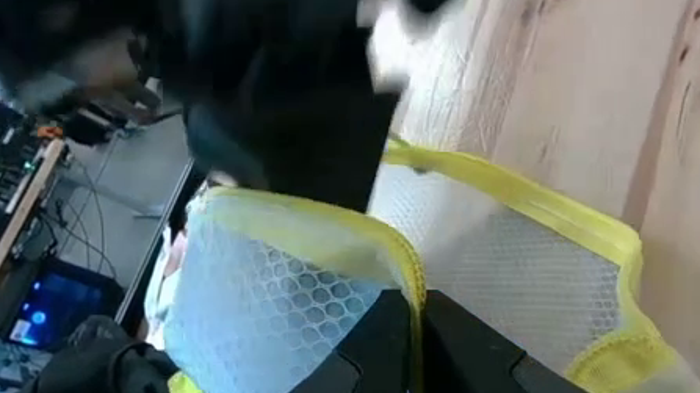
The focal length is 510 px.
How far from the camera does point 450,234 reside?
11.01 inches

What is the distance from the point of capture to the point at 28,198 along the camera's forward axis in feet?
9.329

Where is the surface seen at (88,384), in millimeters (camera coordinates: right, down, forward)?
(-221, 159, 425)

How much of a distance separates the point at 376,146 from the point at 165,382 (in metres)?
0.286

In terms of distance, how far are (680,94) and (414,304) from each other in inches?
7.51

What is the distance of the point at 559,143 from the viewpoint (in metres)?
0.253

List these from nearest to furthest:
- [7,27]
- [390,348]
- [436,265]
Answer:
[390,348] < [7,27] < [436,265]

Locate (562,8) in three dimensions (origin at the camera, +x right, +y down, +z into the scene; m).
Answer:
(0.124, -0.109, 0.295)

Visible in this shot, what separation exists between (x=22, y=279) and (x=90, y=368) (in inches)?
116.02

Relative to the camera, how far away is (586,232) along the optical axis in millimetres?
215

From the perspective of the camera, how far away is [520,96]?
0.947 feet

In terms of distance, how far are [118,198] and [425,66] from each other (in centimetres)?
355.8

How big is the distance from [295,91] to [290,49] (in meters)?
0.012

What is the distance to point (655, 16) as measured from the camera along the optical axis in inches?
9.64

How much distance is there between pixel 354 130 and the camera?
0.155m

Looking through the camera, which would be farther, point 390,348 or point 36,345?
point 36,345

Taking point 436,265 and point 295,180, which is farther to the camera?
point 436,265

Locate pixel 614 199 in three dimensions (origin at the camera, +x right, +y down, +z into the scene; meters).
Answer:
(0.116, 0.001, 0.217)

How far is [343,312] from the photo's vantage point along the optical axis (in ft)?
0.390

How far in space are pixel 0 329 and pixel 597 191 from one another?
335.2cm

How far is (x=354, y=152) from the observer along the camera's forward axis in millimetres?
156

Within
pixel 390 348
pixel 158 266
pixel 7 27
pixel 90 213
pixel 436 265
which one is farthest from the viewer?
pixel 90 213

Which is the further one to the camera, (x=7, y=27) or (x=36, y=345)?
(x=36, y=345)
